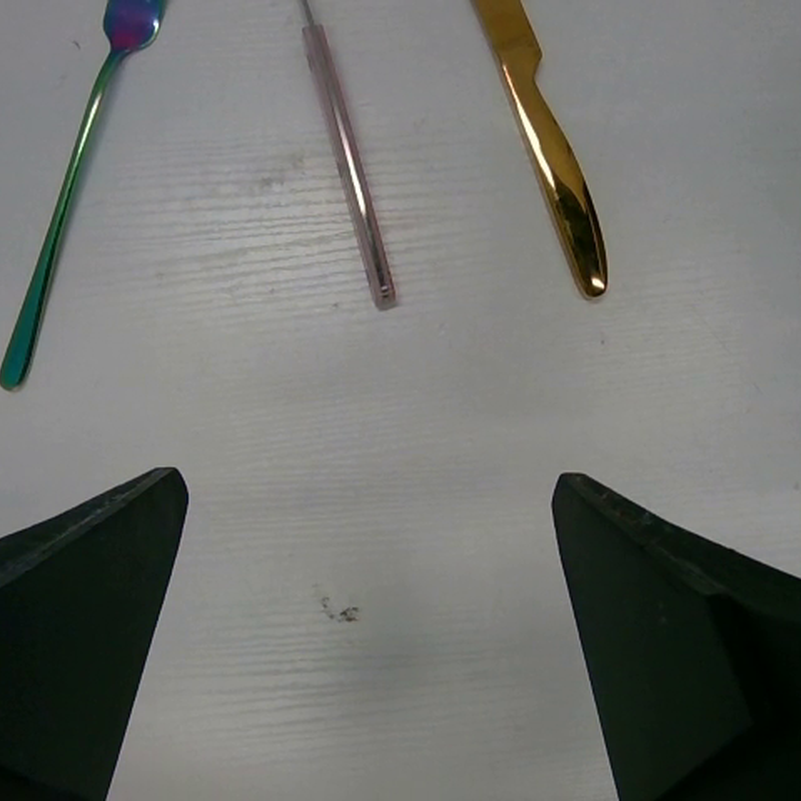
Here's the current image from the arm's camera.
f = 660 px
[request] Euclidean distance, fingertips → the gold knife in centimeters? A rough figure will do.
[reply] Right now, the gold knife is 22 cm from the gripper tips.
